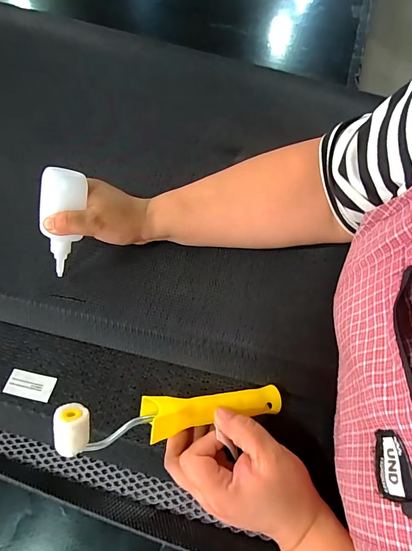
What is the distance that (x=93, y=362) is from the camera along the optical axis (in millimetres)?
383

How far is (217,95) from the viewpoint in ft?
1.696

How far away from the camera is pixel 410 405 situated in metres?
0.192

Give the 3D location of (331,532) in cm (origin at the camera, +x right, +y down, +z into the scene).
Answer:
(9.6, 19.5, 26.5)

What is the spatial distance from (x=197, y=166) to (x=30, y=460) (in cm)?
40.1

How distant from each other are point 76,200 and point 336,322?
0.284 metres

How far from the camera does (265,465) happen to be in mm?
273

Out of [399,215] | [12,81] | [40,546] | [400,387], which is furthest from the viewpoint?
[12,81]

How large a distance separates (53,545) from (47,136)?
48.3 cm

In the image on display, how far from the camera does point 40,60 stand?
49.5 cm

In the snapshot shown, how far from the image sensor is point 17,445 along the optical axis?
34.5 cm

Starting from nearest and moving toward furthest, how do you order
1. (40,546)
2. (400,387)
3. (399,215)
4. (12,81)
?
(400,387)
(399,215)
(40,546)
(12,81)

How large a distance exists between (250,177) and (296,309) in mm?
152

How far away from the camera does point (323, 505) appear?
0.282 metres

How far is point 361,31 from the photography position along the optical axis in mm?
741

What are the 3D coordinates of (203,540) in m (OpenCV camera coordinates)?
(-0.002, 0.232, 0.305)

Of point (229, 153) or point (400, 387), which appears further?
point (229, 153)

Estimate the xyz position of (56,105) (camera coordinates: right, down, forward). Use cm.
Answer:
(-21.1, -23.8, 49.3)

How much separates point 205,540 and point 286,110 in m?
0.537

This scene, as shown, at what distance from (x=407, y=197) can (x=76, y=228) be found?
299mm

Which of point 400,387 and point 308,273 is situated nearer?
point 400,387

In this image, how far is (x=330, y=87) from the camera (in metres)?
0.547

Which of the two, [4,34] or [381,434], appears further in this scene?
[4,34]
